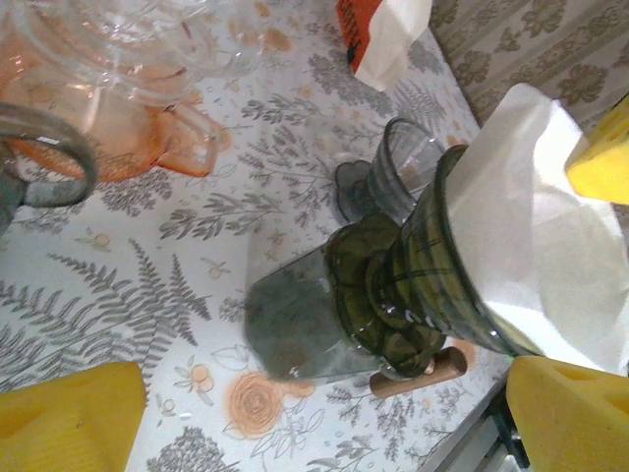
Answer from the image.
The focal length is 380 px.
Question: Which side of centre would the coffee filter located at column 531, row 226 appear on in a copy of this photo wrongly mirrored left-to-right once, right or left?
Answer: left

Question: Looking from the camera, on which side of the coffee filter located at column 531, row 226 would you fail to find the dripper located at column 418, row 266, right or left?
Answer: right

Question: If you faced the camera, which of your ears, right or left, would be nearer to the dripper located at column 418, row 266?
Answer: left

